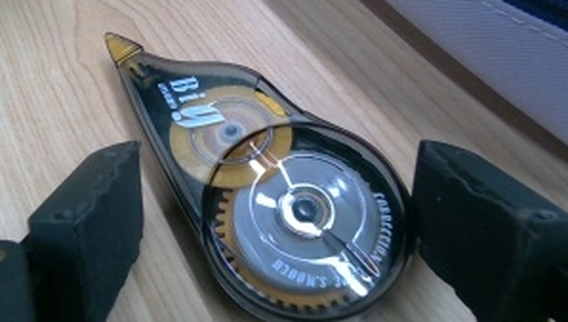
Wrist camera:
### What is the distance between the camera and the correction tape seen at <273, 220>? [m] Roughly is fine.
I'd say 0.09 metres.

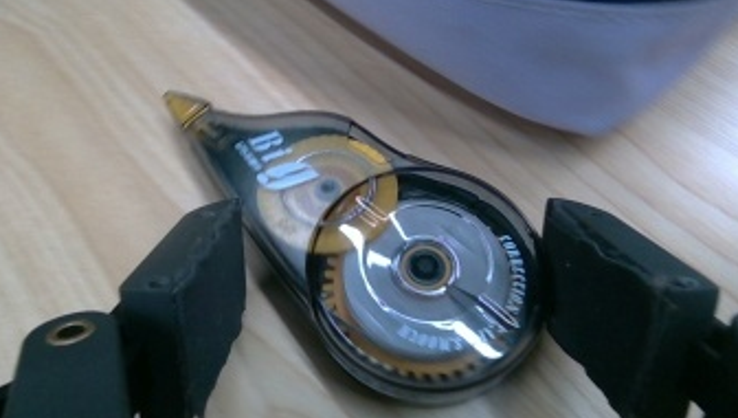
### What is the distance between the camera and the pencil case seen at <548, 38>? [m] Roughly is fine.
I'd say 0.10 metres.

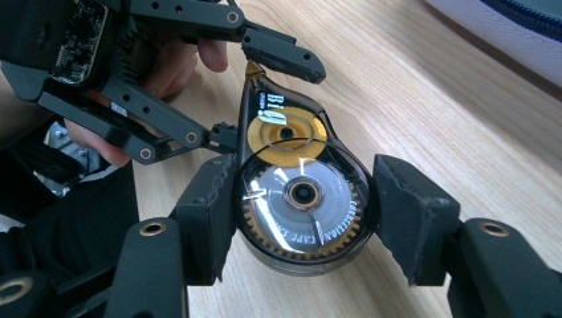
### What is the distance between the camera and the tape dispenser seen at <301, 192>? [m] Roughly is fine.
I'd say 0.09 metres.

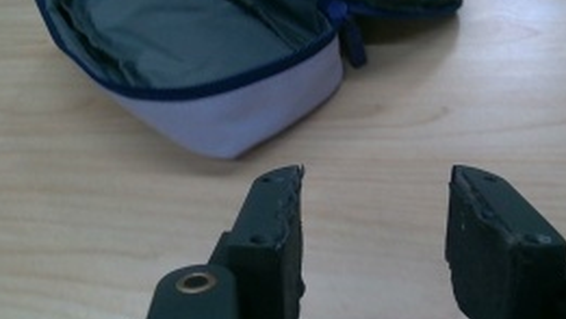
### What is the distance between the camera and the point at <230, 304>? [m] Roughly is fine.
I'd say 0.07 metres.

